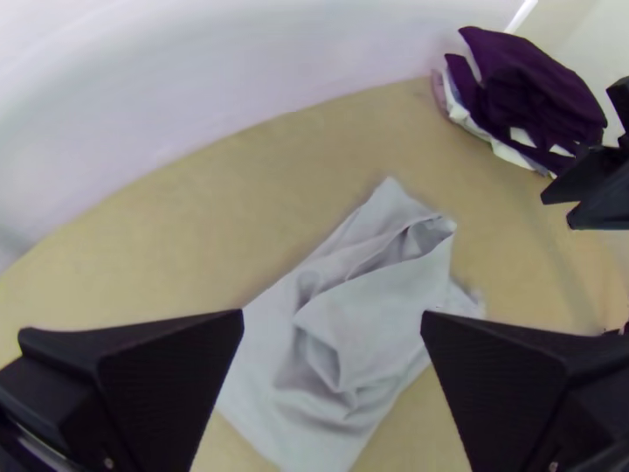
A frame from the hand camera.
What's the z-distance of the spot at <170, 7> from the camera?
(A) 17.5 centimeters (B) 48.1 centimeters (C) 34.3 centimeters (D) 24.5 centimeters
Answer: (D)
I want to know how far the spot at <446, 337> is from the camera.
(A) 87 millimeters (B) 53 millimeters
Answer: (A)
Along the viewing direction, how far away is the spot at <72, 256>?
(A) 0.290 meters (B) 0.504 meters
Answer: (A)
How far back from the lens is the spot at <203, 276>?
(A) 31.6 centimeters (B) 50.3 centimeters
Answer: (A)
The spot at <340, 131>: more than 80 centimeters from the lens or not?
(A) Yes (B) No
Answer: (B)
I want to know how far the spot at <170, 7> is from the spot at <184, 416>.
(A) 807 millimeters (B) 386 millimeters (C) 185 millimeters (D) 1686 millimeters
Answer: (B)
